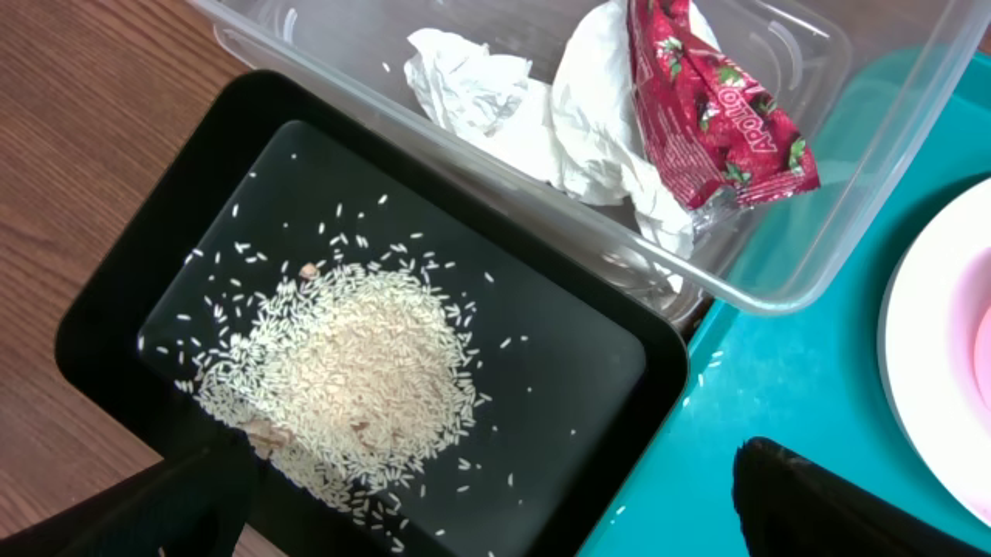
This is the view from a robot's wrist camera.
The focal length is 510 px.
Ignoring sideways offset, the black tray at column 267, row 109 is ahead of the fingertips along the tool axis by 0.220 metres.
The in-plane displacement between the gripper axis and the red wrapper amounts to 0.095 metres right and 0.032 metres up.
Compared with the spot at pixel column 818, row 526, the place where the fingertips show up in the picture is higher.
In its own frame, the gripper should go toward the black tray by 0.128 metres left and 0.035 metres up.
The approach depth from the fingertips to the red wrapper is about 0.143 metres.
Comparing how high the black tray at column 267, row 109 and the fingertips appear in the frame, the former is higher.
